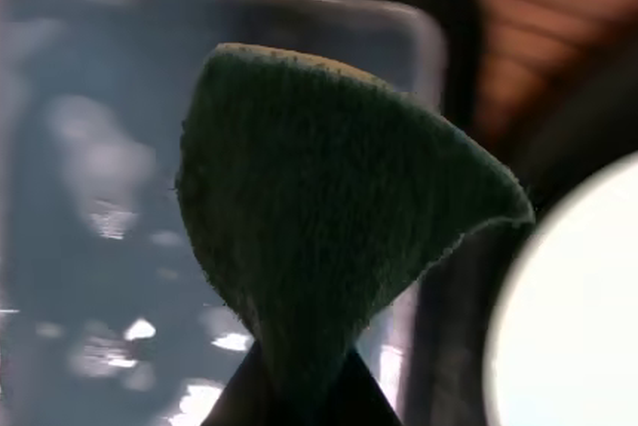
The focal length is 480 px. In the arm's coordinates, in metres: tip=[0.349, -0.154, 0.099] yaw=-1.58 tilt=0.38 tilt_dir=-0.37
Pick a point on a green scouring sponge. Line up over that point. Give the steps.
Green scouring sponge: at (336, 186)
Where the gripper would land: (297, 364)
Error right in the image ≈ 0.006 m
Error up in the image ≈ 0.036 m
Image right, in the arm's axes = (cos(yaw), sin(yaw)) = (cos(-1.58), sin(-1.58)) = (-0.009, -1.000)
Image up, in the arm's axes = (-sin(yaw), cos(yaw)) = (1.000, -0.009)
Move = error right × image right + error up × image up = 0.006 × (-0.009, -1.000) + 0.036 × (1.000, -0.009) = (0.036, -0.006) m
New position = tip + move = (0.349, -0.154) + (0.036, -0.006) = (0.385, -0.160) m
Distance to move = √(0.036² + (-0.006)²) = 0.036 m
Lined up before the move (within 0.02 m)? 0.036 ≥ 0.02, so no
